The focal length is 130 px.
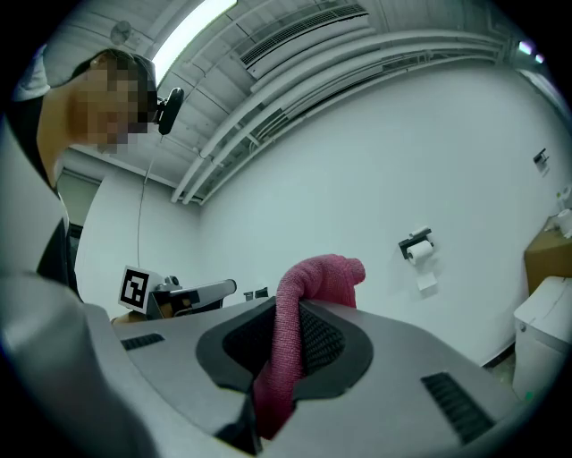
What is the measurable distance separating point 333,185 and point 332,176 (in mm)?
79

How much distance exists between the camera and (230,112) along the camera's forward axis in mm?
1186

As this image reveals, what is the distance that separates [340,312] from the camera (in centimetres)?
7.7

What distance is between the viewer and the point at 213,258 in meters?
1.524

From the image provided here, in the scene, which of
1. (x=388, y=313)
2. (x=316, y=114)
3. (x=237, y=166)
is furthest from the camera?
(x=237, y=166)

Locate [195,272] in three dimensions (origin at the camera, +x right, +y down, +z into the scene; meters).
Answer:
(-1.251, 0.584, 1.586)

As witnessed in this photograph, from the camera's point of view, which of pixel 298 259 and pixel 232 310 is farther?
pixel 298 259

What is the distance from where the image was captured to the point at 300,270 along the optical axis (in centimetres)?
10.6

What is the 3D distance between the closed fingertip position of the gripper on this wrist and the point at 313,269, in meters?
0.035

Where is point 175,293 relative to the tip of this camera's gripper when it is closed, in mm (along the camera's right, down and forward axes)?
(-138, 31, 30)

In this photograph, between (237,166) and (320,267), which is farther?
(237,166)

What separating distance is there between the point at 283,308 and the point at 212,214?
2000 millimetres

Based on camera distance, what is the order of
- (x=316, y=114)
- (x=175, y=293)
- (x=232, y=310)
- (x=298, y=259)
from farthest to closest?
(x=316, y=114)
(x=298, y=259)
(x=175, y=293)
(x=232, y=310)

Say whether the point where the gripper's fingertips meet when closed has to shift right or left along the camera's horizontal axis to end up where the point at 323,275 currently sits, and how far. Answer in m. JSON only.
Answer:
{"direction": "right", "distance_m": 0.038}

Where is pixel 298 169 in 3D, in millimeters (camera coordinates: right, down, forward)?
(94, -522, 1115)

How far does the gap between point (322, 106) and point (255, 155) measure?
887 mm

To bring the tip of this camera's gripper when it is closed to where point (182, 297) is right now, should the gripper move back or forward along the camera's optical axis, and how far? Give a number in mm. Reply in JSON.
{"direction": "forward", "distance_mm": 36}

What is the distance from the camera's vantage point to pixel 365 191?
0.777 metres

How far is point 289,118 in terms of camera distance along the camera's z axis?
3.959 feet

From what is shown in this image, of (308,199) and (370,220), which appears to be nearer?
(370,220)

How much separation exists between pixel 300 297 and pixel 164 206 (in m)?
2.314

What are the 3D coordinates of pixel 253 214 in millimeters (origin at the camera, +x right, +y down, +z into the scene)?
(-331, -149, 1292)

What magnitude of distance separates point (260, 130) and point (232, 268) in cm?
152.1

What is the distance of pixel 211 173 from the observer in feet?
6.123

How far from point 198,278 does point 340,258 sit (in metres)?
2.035

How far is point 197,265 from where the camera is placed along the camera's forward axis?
5.480 ft

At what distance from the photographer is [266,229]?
1.151m
